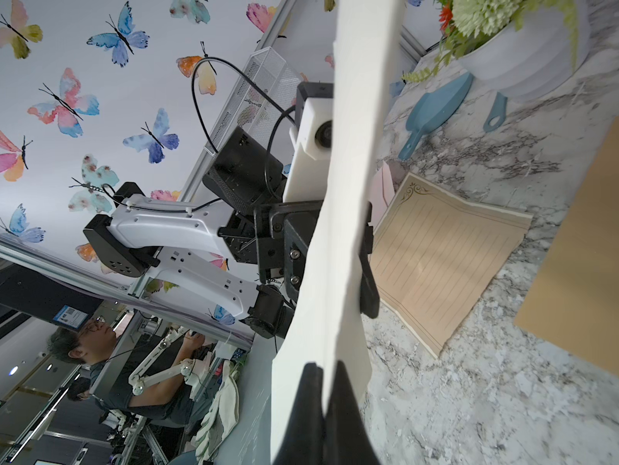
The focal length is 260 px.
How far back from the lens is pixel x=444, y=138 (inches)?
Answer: It's about 18.9 in away.
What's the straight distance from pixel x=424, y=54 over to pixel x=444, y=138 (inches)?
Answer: The distance is about 18.1 in.
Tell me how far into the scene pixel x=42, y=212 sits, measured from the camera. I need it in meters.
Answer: Maybe 0.704 m.
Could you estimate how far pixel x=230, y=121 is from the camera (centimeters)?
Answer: Depth: 70.5 cm.
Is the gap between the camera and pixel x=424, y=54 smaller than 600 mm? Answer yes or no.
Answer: no
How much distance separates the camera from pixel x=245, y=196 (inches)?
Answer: The depth is 9.5 in.
